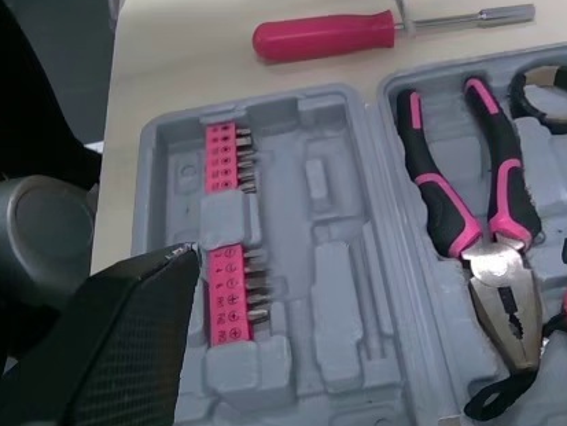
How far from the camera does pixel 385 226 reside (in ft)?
0.79

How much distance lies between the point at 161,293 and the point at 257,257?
167 mm

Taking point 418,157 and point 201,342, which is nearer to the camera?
point 201,342

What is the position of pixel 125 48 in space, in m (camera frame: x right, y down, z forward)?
(-0.105, -0.109, 0.371)

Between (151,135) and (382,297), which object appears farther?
(151,135)

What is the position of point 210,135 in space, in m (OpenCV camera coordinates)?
(-0.038, -0.041, 0.291)

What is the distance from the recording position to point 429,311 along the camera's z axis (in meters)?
0.22

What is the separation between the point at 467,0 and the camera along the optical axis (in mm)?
344

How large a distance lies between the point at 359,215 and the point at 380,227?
1.6cm

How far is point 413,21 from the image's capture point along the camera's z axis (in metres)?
0.34

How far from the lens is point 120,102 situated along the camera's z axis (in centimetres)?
33.9

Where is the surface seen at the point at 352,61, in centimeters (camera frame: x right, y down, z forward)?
(4.2, -9.2, 32.7)

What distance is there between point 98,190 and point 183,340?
9.31 inches

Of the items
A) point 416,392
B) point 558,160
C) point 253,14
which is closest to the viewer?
point 416,392

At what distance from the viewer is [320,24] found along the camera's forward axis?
1.067 ft

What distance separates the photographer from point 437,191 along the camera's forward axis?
0.24 metres

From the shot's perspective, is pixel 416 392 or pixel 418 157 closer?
pixel 416 392

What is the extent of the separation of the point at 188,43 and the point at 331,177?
0.16 m

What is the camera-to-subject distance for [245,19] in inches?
14.42

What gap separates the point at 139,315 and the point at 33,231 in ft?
1.12

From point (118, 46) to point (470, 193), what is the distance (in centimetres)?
25.4

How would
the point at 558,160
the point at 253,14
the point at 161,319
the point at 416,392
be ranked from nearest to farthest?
the point at 161,319 < the point at 416,392 < the point at 558,160 < the point at 253,14

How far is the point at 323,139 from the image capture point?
282mm
